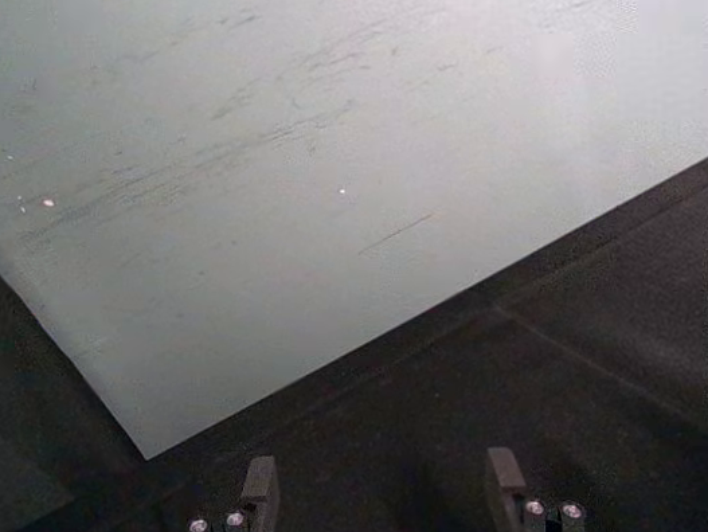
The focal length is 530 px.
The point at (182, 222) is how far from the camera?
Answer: Looking through the camera, the point at (182, 222) is about 65.7 cm away.
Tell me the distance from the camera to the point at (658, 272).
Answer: The depth of the point at (658, 272) is 38.7 cm.
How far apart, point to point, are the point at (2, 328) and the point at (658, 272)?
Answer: As the crow flies, the point at (2, 328) to the point at (658, 272) is 63.7 cm.
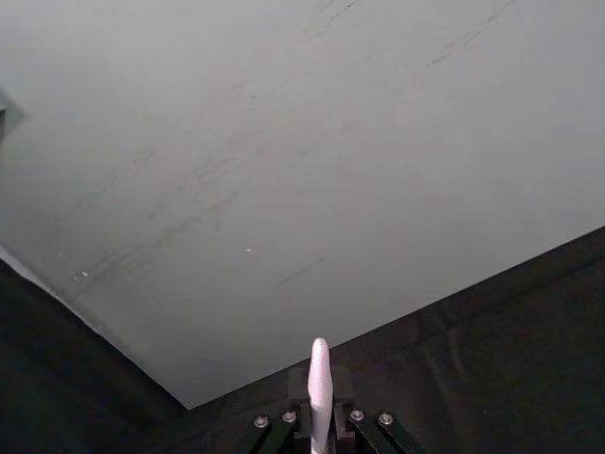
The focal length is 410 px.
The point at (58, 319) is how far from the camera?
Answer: Looking through the camera, the point at (58, 319) is about 81.0 cm away.
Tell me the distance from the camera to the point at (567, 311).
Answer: The depth of the point at (567, 311) is 31.6 cm.
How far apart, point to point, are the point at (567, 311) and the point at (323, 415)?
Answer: As the crow flies, the point at (567, 311) to the point at (323, 415) is 26.0 cm.
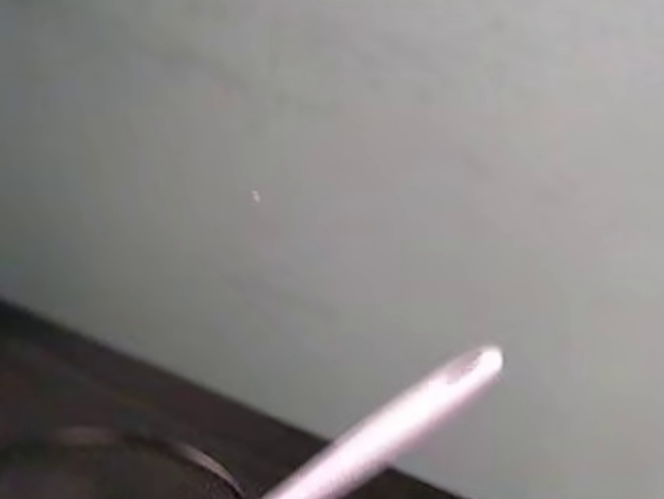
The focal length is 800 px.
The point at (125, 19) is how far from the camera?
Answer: Looking through the camera, the point at (125, 19) is about 79.4 cm away.
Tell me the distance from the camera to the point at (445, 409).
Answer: The depth of the point at (445, 409) is 19.8 cm.
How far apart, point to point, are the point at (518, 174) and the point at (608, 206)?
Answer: As the crow flies, the point at (518, 174) to the point at (608, 206) is 8.1 cm.
